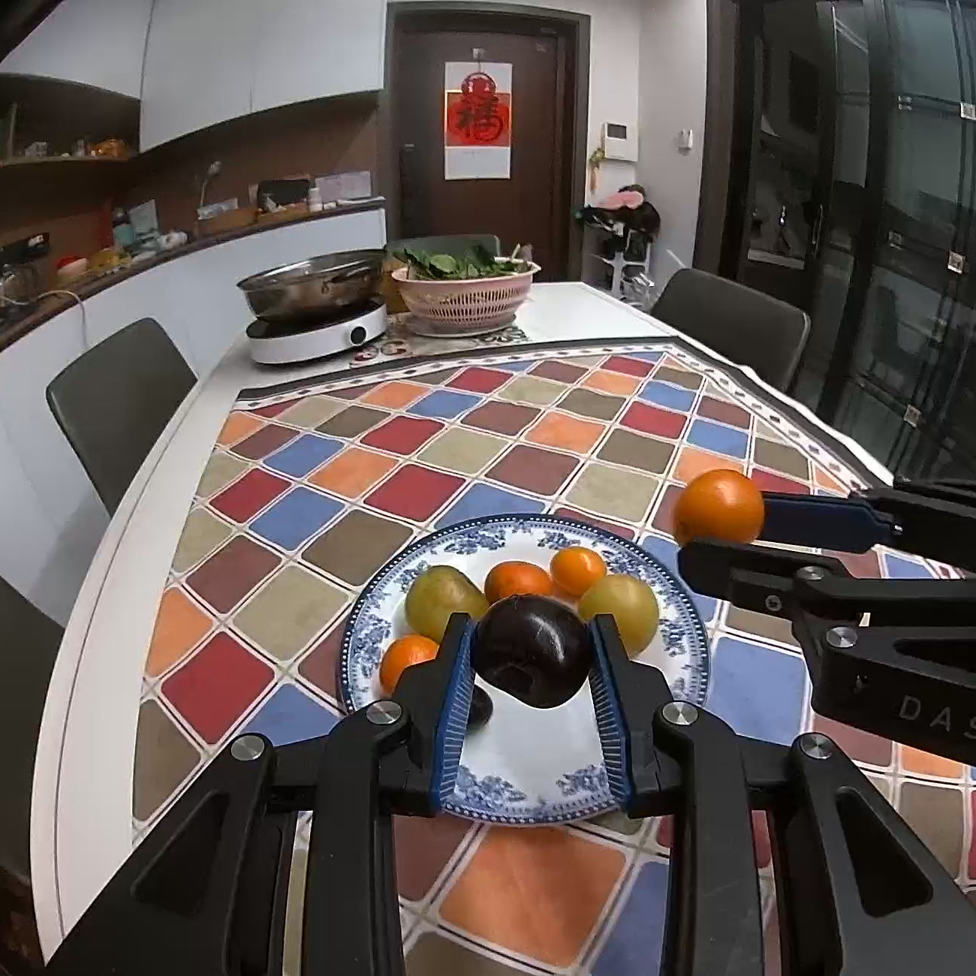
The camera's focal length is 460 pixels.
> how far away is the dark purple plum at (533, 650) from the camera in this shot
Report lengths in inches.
It's about 4in away.
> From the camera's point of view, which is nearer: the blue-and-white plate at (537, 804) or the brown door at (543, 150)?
The blue-and-white plate, I think.
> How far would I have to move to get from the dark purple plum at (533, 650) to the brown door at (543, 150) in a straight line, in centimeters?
Just about 254cm.
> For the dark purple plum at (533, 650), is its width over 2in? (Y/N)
N
